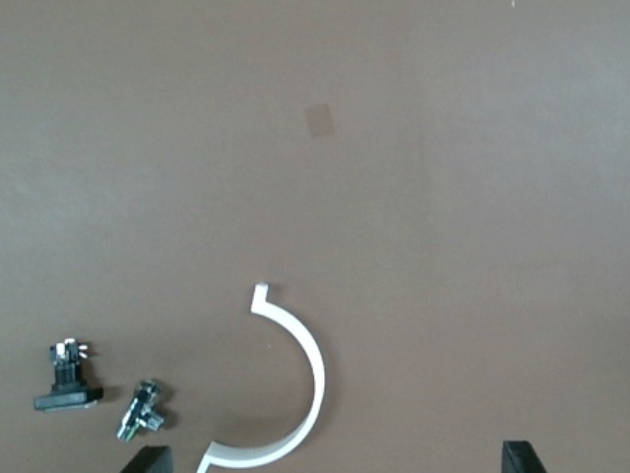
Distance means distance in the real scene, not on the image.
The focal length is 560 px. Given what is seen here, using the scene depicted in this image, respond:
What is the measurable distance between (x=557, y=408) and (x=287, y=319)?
28.0 centimetres

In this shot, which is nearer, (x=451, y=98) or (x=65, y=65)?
(x=451, y=98)

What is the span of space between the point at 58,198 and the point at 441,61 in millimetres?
394

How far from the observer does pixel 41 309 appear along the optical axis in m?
0.577

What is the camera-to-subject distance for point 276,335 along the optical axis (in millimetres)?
554

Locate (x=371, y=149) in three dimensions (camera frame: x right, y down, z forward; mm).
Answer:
(55, -84, 537)

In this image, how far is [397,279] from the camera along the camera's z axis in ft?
1.769

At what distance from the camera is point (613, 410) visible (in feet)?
1.707

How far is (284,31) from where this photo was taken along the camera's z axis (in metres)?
0.541

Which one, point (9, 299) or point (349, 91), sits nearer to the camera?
point (349, 91)

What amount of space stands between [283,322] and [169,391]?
0.137 meters

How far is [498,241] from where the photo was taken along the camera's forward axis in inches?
20.76

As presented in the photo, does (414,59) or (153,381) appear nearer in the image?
(414,59)

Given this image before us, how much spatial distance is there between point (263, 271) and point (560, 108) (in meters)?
0.327

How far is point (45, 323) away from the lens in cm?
57.7

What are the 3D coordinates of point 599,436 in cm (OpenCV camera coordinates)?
(28.2, 19.9, 52.3)

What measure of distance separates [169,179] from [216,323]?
0.484 feet

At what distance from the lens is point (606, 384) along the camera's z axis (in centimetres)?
52.0

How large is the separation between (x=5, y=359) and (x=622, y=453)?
24.42 inches

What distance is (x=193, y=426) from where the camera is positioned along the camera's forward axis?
0.566 metres

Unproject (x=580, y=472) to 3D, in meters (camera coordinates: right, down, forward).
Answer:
(0.264, 0.236, 0.526)
